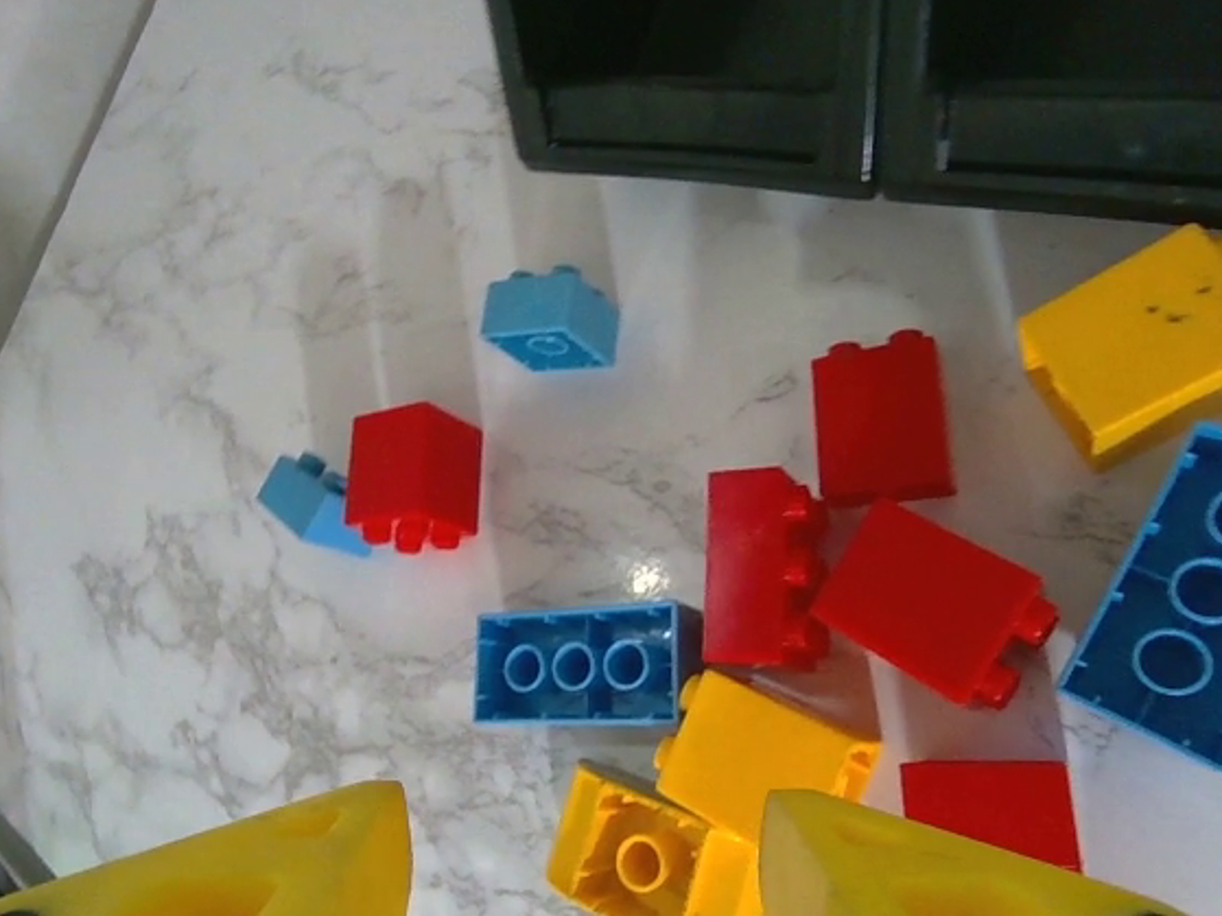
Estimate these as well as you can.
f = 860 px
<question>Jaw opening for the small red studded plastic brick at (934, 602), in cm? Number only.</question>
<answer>3.9</answer>
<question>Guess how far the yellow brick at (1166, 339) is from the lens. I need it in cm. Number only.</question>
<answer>17.5</answer>
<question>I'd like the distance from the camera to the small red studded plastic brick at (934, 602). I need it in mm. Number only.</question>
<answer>185</answer>
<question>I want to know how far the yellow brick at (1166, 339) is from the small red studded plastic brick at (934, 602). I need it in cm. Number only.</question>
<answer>7.1</answer>
